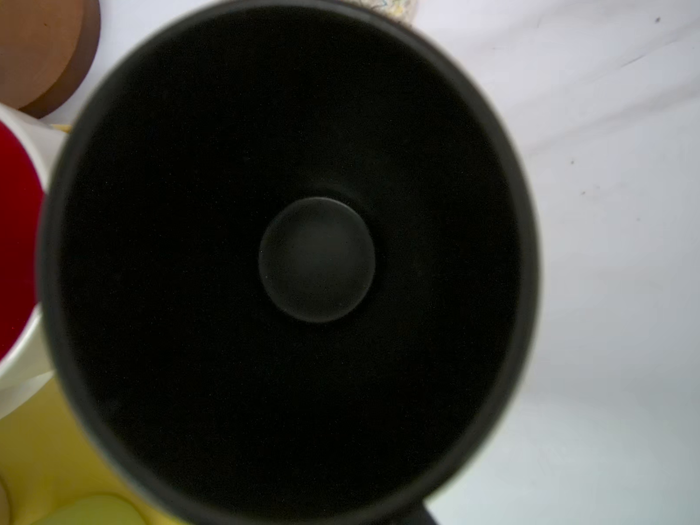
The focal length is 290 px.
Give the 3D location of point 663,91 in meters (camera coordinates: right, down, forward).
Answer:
(0.152, -0.079, 0.161)

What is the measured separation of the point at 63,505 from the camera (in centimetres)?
14.6

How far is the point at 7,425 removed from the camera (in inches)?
5.65

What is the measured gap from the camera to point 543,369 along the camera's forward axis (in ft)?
0.518

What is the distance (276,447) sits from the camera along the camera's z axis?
2.78 inches

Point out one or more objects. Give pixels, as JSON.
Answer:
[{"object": "black mug", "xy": [315, 259]}]

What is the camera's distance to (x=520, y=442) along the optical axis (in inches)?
6.21

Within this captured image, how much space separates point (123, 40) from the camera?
0.148m

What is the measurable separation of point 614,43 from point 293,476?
0.740 feet

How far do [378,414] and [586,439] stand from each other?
0.140 meters

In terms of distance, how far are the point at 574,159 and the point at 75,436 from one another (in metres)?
0.293

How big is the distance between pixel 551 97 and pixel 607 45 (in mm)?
36

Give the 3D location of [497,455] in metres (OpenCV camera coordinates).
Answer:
(0.070, 0.087, 0.157)

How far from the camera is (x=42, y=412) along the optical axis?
5.69 inches

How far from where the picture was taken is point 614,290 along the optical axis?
159 mm
